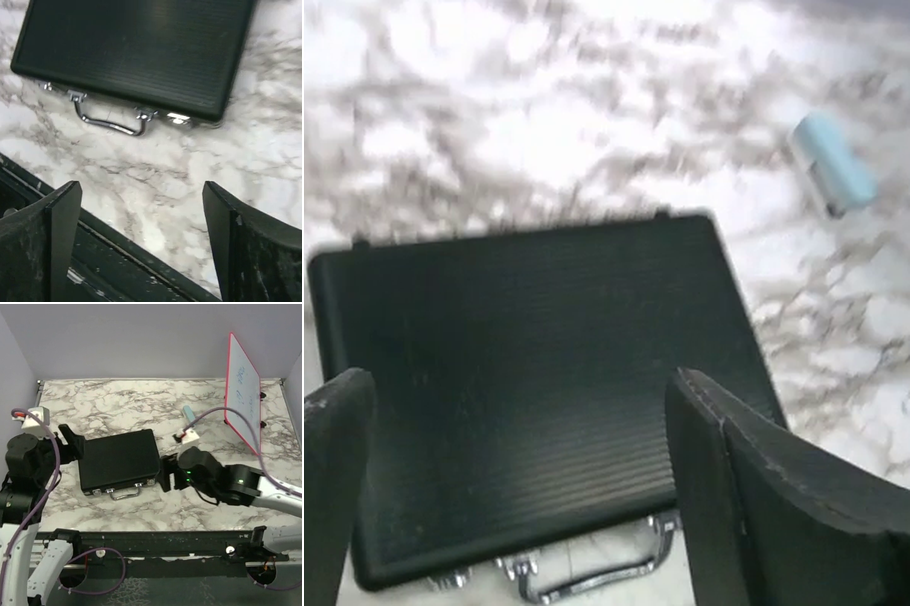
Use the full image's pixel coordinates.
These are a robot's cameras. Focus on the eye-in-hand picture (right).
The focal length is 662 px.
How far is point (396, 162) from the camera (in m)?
0.516
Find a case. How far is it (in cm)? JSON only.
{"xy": [528, 323], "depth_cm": 42.8}
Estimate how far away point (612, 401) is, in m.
0.426
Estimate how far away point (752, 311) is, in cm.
56.1
